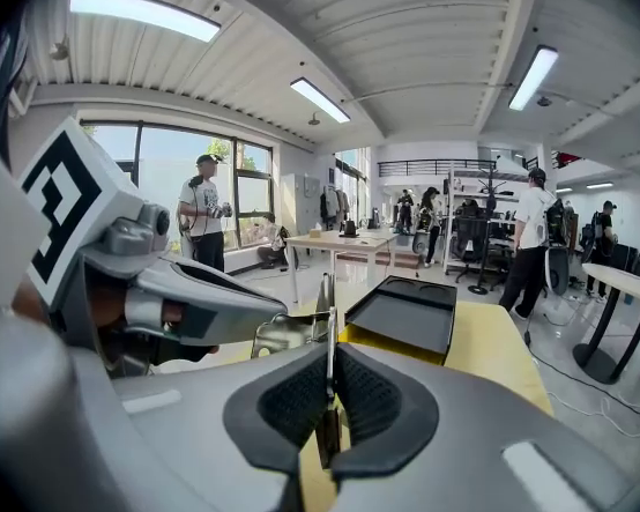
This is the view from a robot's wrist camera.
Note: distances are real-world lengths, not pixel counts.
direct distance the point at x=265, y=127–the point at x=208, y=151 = 3.9 m
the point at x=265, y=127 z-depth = 10.0 m
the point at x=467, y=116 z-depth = 6.7 m
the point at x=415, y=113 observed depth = 7.9 m
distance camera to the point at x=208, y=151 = 8.9 m
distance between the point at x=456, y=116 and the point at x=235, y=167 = 14.1 m
